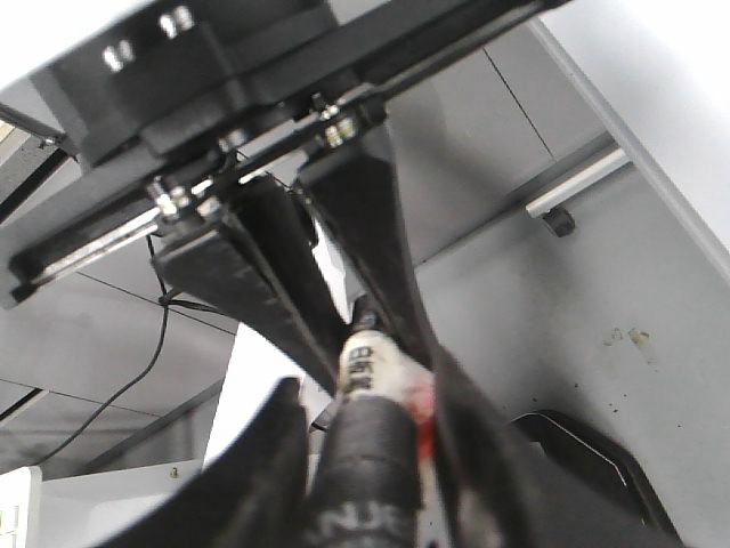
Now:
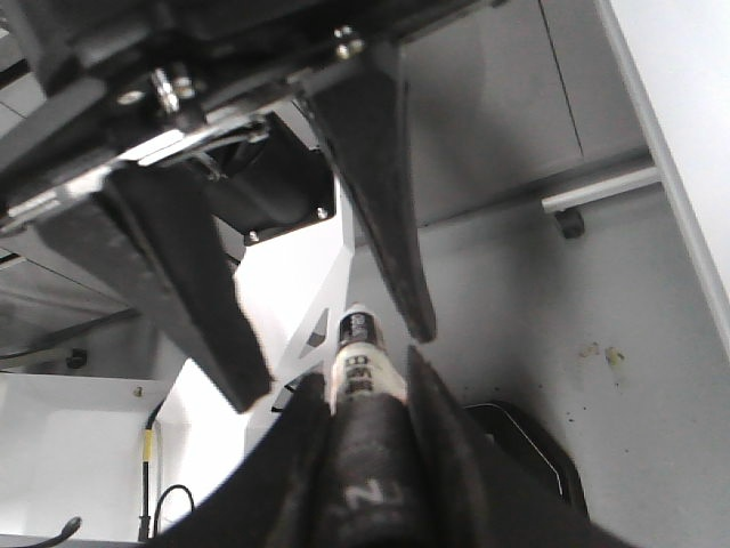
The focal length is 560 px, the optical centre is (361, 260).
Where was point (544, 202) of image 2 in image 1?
[528, 208]
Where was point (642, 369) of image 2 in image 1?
[669, 341]
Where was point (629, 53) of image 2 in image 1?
[547, 37]
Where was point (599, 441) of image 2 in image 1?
[649, 424]
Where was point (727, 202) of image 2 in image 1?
[666, 133]
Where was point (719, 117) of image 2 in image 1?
[635, 61]
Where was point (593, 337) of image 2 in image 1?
[613, 323]
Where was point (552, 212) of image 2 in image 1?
[539, 216]
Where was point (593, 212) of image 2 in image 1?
[578, 205]
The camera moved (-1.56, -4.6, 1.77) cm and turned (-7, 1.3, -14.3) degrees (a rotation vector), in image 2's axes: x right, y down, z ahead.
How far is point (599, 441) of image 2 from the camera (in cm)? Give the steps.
In image 1: (649, 424)
Lens distortion: small
Without the rotation = (649, 424) rotated by (7, -1.3, 14.3) degrees = (585, 412)
Disparity in y = 412 - 441 = -29 px
Pixels from centre = 412 - 260 = 152 px
Depth = (focal length * move down - pixels from centre * move ahead) / disparity = (560 * (-4.6) - 152 * 1.77) / (-29) = (-2576 - 269.04) / (-29) = -2845.04 / (-29) = 98.1 cm
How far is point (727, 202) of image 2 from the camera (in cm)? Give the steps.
In image 1: (666, 133)
Lens distortion: small
Without the rotation = (666, 133) rotated by (7, -1.3, 14.3) degrees = (688, 142)
Disparity in y = 142 - 202 = -60 px
Pixels from centre = 142 - 260 = -118 px
Depth = (focal length * move down - pixels from centre * move ahead) / disparity = (560 * (-4.6) - (-118) * 1.77) / (-60) = (-2576 - (-208.86)) / (-60) = -2367.14 / (-60) = 39.5 cm
